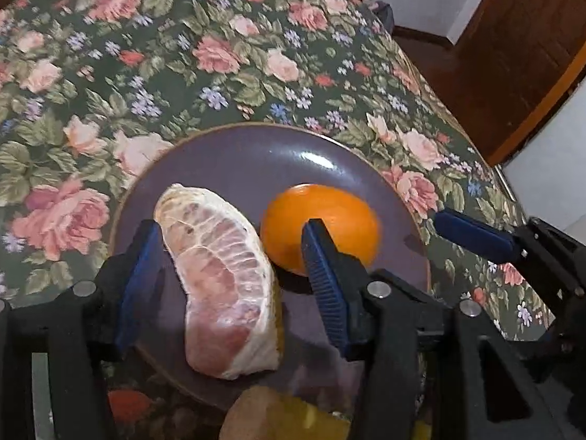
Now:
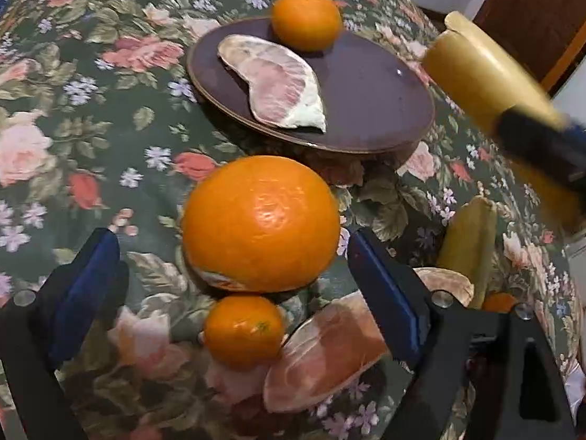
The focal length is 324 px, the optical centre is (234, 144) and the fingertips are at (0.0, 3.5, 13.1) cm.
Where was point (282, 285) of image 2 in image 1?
out of view
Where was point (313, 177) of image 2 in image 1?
out of view
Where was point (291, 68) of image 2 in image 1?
[245, 281]
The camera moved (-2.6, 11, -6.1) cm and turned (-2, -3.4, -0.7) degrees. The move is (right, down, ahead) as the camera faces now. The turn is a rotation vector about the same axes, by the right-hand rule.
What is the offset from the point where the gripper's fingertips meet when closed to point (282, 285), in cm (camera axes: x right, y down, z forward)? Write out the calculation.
In image 1: out of view, so can't triangulate
Depth by eye ≈ 11.5 cm
Right of the camera ≈ 1.8 cm
Down from the camera ≈ 5.4 cm
From the fingertips = (right, down, depth) − fingertips = (1.8, 5.4, 11.5) − (0.0, 3.5, 13.1) = (1.8, 1.9, -1.6) cm
Would the fingertips close on that exact spot? maybe
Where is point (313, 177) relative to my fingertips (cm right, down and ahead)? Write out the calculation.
In image 1: out of view, so can't triangulate
Depth by eye ≈ 12.7 cm
Right of the camera = (x − centre x) × depth / focal length = (313 − 234) × 12.7 / 324 = 3.1 cm
Down from the camera = (y − centre y) × depth / focal length = (177 − 144) × 12.7 / 324 = 1.3 cm
From the fingertips = (right, down, depth) − fingertips = (3.1, 1.3, 12.7) − (0.0, 3.5, 13.1) = (3.1, -2.2, -0.4) cm
Would the fingertips close on that exact spot? no
